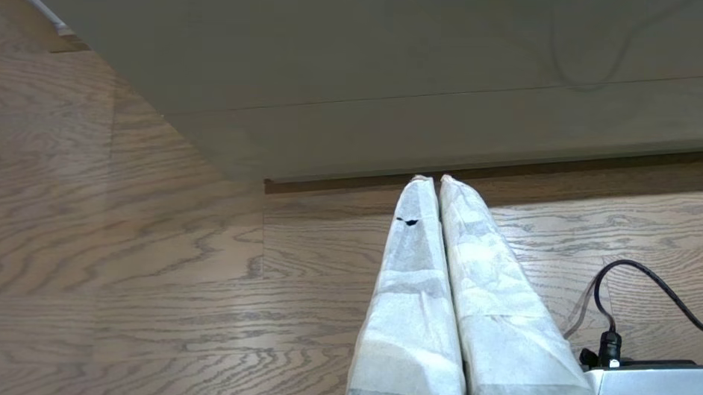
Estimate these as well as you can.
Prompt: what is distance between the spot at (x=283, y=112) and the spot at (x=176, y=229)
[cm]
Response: Just about 41.8 centimetres.

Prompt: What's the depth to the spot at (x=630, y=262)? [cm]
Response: Somewhere near 83.6 centimetres.

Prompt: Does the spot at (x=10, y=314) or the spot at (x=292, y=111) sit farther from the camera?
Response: the spot at (x=10, y=314)

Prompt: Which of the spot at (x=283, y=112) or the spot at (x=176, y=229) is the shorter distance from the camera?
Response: The nearer one is the spot at (x=283, y=112).

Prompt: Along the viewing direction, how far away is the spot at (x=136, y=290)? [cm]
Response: 89.9 centimetres, roughly.

